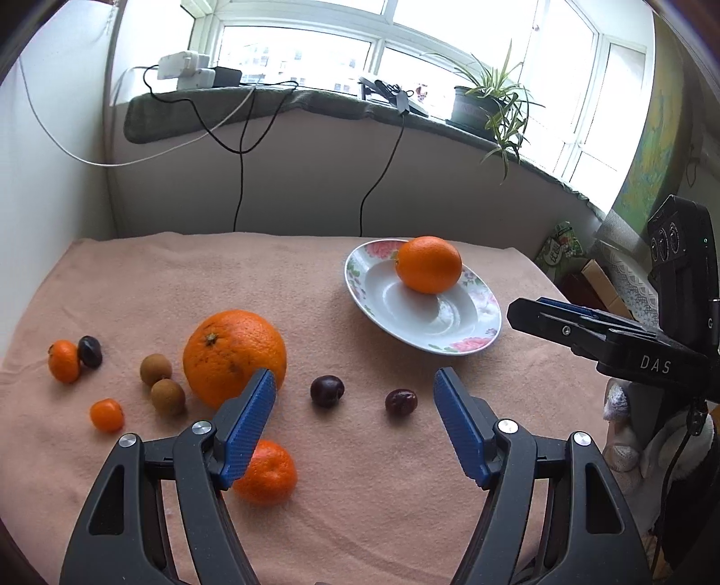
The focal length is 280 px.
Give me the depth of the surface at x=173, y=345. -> 19.4 cm
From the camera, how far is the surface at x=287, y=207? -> 46.0 cm
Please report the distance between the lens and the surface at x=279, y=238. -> 34.3 cm
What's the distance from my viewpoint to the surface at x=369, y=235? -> 54.8 cm
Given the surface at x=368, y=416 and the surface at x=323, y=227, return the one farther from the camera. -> the surface at x=323, y=227
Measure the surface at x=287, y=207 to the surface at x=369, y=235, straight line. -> 17.5 cm
